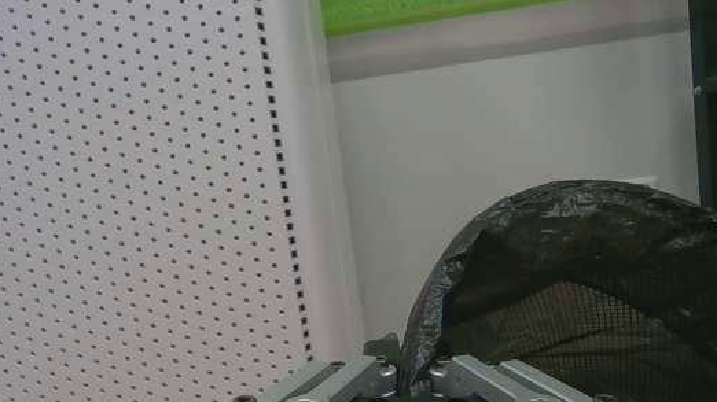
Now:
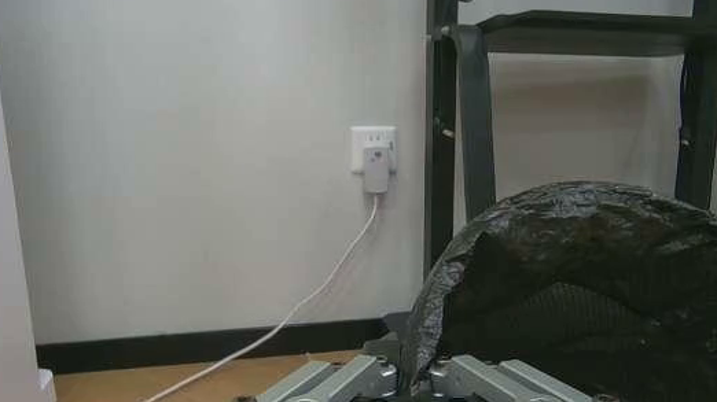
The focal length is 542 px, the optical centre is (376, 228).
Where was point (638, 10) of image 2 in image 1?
out of view
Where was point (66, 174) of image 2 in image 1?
[361, 248]
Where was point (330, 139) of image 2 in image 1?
hidden
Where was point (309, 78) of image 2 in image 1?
[568, 141]
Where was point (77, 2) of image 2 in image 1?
[366, 104]
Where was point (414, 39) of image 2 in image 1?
[669, 88]
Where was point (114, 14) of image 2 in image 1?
[395, 109]
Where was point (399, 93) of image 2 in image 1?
[657, 143]
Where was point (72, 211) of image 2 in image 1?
[366, 279]
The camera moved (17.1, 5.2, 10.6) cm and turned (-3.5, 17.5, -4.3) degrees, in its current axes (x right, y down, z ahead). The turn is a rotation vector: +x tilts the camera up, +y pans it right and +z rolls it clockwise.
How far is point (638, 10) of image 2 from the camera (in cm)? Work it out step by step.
Match in image 1: out of view, so can't triangulate
Depth ≈ 104.2 cm
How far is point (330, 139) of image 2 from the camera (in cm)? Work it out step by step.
Match in image 1: hidden, so can't triangulate
Depth ≈ 97.4 cm
